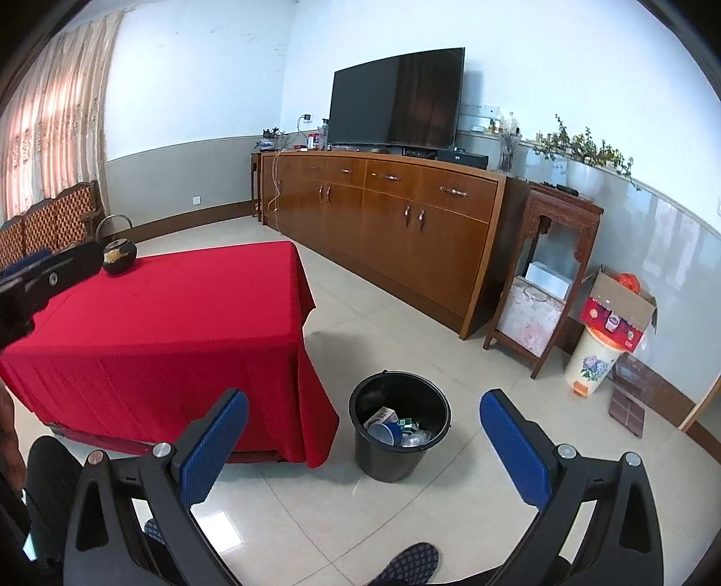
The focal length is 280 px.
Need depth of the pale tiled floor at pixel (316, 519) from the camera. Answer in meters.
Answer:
About 0.550 m from the camera.
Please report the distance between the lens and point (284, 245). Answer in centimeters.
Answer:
Close to 85.2 cm.
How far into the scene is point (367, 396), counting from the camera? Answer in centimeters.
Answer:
69.7 cm, roughly.
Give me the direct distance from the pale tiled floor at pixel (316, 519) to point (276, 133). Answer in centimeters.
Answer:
About 318.5 cm, straight-line.
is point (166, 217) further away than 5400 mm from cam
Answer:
No.
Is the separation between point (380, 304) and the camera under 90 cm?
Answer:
No.
